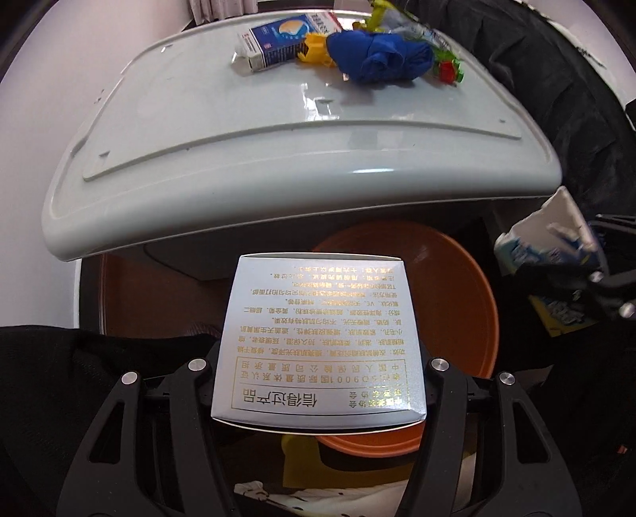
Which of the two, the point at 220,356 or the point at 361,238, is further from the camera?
the point at 361,238

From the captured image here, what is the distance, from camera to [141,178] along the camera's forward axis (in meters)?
0.15

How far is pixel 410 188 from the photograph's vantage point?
157mm

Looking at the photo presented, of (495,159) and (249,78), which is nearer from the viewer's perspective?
(495,159)

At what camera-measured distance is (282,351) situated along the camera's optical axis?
6.6cm

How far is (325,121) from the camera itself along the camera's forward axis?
0.17m

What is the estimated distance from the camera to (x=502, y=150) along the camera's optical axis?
0.18 metres

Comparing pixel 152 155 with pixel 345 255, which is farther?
pixel 152 155

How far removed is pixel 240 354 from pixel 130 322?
2.022 feet

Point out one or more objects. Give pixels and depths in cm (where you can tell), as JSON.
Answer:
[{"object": "blue-white carton", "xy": [278, 39]}, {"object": "dark bed cover", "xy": [556, 99]}, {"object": "orange bin", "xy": [457, 302], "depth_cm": 26.7}, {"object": "blue cloth", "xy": [381, 55], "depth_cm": 13.7}, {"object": "white wall", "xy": [35, 119]}, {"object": "pale table", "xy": [198, 131], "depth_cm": 16.4}]

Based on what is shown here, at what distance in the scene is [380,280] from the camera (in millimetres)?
81

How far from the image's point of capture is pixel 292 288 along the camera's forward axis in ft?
0.26

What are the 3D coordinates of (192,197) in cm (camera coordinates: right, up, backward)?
(-8.1, 3.9, -13.8)

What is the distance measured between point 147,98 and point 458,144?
0.34 meters

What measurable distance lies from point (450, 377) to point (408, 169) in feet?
0.45

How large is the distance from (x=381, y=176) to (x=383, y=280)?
0.317 ft

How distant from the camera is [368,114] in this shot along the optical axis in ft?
0.58

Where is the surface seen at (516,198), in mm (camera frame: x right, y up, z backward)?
(198, 61, -181)
